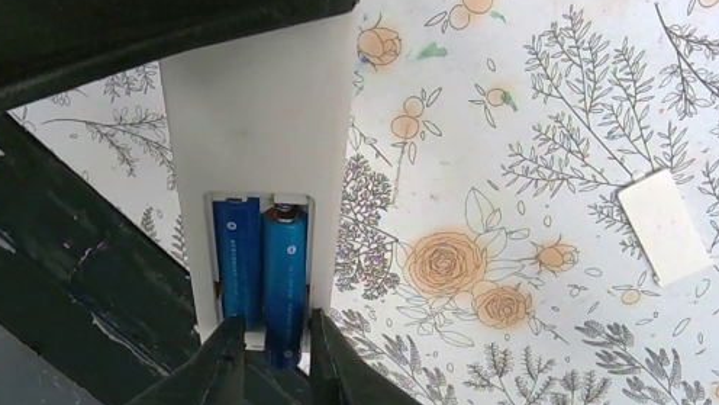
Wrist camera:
How much jaw opening does the blue battery at 284,222 require? Tell me briefly.
A gripper closing on the blue battery at 284,222 needs an opening of about 10 millimetres.

